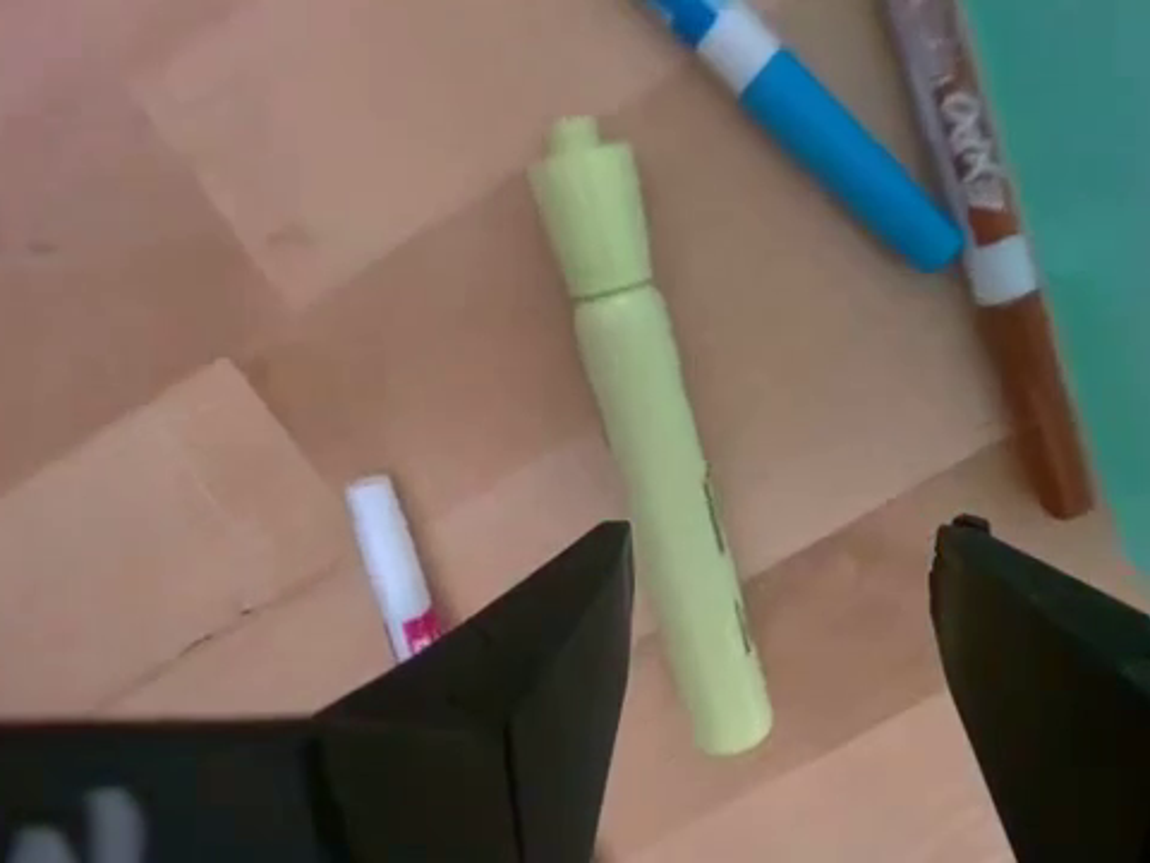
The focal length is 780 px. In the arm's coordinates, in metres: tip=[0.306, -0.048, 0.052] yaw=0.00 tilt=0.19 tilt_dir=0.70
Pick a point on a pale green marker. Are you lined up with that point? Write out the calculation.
Pale green marker: pixel (645, 444)
Where the gripper would land: (719, 480)
Error right in the image ≈ -0.014 m
Error up in the image ≈ 0.008 m
Image right, in the arm's axes = (cos(yaw), sin(yaw)) = (cos(0.00), sin(0.00)) = (1.000, 0.000)
Image up, in the arm's axes = (-sin(yaw), cos(yaw)) = (0.000, 1.000)
Move = error right * image right + error up * image up = -0.014 * (1.000, 0.000) + 0.008 * (0.000, 1.000) = (-0.014, 0.008) m
Goal = tip + move = (0.306, -0.048) + (-0.014, 0.008) = (0.292, -0.040) m
Distance to move = sqrt((-0.014)^2 + 0.008^2) = 0.016 m
Lined up (within 0.02 m)? 0.016 < 0.02, so yes
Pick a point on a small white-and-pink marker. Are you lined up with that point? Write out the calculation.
Small white-and-pink marker: pixel (391, 564)
Where the gripper would land: (719, 480)
Error right in the image ≈ -0.062 m
Error up in the image ≈ -0.018 m
Image right, in the arm's axes = (cos(yaw), sin(yaw)) = (cos(0.00), sin(0.00)) = (1.000, 0.000)
Image up, in the arm's axes = (-sin(yaw), cos(yaw)) = (0.000, 1.000)
Move = error right * image right + error up * image up = -0.062 * (1.000, 0.000) + (-0.018) * (0.000, 1.000) = (-0.062, -0.018) m
Goal = tip + move = (0.306, -0.048) + (-0.062, -0.018) = (0.244, -0.066) m
Distance to move = sqrt((-0.062)^2 + (-0.018)^2) = 0.065 m
Lined up (within 0.02 m)? 0.065 >= 0.02, so no
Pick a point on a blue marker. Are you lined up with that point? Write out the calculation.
Blue marker: pixel (815, 121)
Where the gripper would land: (719, 480)
Error right in the image ≈ 0.016 m
Error up in the image ≈ 0.064 m
Image right, in the arm's axes = (cos(yaw), sin(yaw)) = (cos(0.00), sin(0.00)) = (1.000, 0.000)
Image up, in the arm's axes = (-sin(yaw), cos(yaw)) = (0.000, 1.000)
Move = error right * image right + error up * image up = 0.016 * (1.000, 0.000) + 0.064 * (0.000, 1.000) = (0.016, 0.064) m
Goal = tip + move = (0.306, -0.048) + (0.016, 0.064) = (0.322, 0.016) m
Distance to move = sqrt(0.016^2 + 0.064^2) = 0.066 m
Lined up (within 0.02 m)? 0.066 >= 0.02, so no
